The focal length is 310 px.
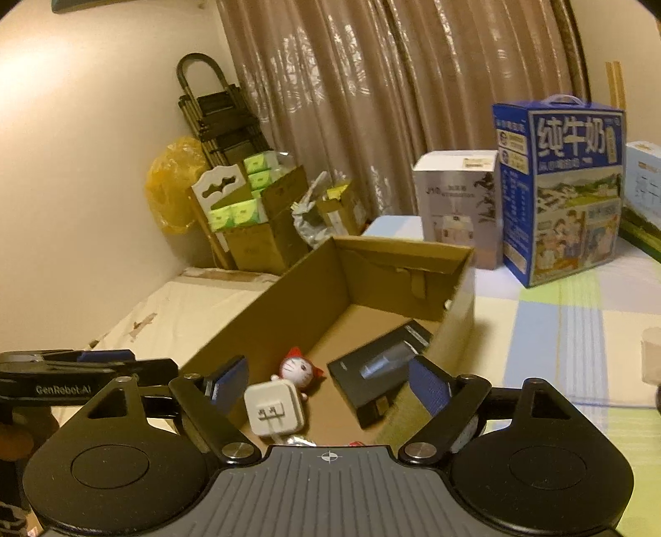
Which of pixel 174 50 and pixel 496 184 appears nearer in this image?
pixel 496 184

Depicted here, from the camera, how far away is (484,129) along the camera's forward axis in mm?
1220

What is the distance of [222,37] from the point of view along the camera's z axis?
1581mm

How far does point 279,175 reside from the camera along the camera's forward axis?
4.703ft

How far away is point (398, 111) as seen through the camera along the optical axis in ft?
4.519

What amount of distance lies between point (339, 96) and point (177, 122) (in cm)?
91.3

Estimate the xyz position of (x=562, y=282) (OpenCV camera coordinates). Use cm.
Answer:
(38.4, 1.7, 41.0)

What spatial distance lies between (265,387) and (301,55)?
1.697 metres

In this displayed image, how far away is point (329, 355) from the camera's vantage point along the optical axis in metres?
0.428

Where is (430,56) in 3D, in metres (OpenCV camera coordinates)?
(0.463, -0.998, 1.153)

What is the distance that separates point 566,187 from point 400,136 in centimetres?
125.9

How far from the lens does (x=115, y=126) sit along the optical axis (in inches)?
46.36

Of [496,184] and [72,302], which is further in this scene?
[72,302]

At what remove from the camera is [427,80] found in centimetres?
120.8

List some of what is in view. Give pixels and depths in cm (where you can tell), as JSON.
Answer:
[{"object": "red hood", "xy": [299, 371], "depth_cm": 36.0}, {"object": "black product box", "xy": [378, 369], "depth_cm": 32.9}, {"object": "open cardboard box", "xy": [396, 285], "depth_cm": 43.3}, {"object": "white charger plug", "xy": [275, 408], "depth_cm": 31.3}, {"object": "clear cup", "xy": [652, 356]}]

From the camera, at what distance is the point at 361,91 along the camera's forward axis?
55.27 inches

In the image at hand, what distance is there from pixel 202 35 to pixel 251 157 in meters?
1.073

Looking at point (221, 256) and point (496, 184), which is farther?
point (221, 256)
